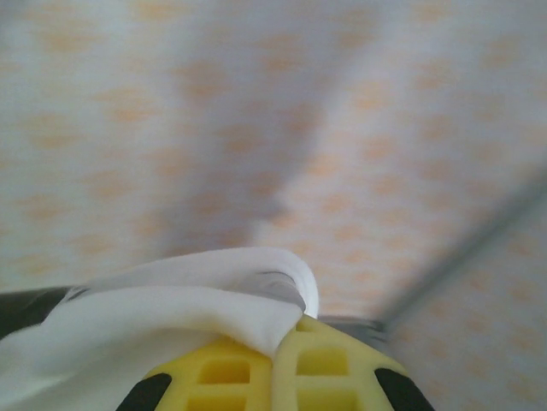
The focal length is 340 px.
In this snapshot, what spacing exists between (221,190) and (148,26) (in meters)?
0.239

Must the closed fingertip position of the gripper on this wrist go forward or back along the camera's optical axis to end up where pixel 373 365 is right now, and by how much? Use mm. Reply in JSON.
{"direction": "back", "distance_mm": 29}

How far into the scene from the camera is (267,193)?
53.9cm

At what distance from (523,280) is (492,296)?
0.238ft

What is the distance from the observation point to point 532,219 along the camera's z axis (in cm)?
69.2

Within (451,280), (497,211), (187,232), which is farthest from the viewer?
(451,280)

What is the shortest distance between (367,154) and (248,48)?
0.253m

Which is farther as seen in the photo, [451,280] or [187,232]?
[451,280]

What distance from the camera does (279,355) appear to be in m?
0.070

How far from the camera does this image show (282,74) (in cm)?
41.0

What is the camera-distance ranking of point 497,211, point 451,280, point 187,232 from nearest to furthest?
point 187,232 < point 497,211 < point 451,280

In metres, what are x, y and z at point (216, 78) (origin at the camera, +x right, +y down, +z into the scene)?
(-0.062, -0.150, 0.394)

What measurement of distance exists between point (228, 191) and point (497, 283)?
63.3cm

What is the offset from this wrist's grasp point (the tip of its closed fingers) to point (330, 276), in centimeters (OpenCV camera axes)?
(13.6, 12.4, 66.3)

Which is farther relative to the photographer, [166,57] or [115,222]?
[115,222]

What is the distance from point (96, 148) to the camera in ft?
1.373

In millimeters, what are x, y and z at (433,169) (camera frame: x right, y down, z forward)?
(290, -65, 589)

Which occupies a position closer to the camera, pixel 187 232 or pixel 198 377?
pixel 198 377

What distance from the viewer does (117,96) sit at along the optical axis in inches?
15.03

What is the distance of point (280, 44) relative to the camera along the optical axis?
1.265 feet

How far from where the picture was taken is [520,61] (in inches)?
18.80

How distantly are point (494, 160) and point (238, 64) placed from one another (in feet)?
1.659

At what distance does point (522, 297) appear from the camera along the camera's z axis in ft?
2.253

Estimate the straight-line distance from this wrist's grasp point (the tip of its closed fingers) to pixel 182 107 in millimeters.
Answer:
367

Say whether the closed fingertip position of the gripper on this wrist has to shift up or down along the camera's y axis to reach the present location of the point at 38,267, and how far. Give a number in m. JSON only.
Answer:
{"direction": "down", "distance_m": 0.063}

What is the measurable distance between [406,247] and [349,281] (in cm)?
15.0

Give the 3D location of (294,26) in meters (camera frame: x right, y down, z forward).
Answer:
(0.028, -0.202, 0.375)
